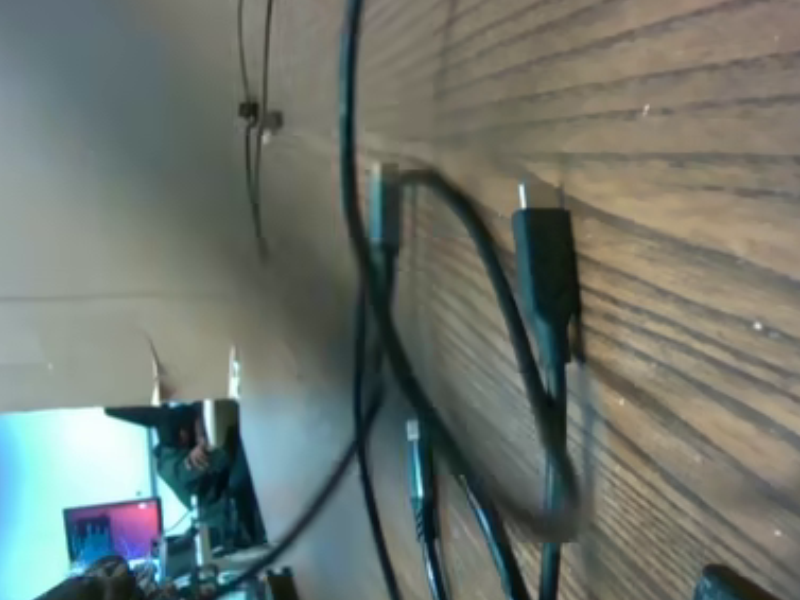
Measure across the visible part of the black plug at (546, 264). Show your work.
True size ≈ 3.5 cm
Endpoints: (540, 206), (557, 362)
Apparent size = √((557 - 540)² + (362 - 206)²) = 157 px
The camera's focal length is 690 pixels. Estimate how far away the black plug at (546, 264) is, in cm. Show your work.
Distance from the camera = focal length · true size / apparent size = 690 · 3.5 / 157 = 15.4 cm
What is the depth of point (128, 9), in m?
0.835
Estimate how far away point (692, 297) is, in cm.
11.8
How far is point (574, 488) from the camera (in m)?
0.156
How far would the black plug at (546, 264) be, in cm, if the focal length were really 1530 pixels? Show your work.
Distance from the camera = focal length · true size / apparent size = 1530 · 3.5 / 157 = 34.1 cm
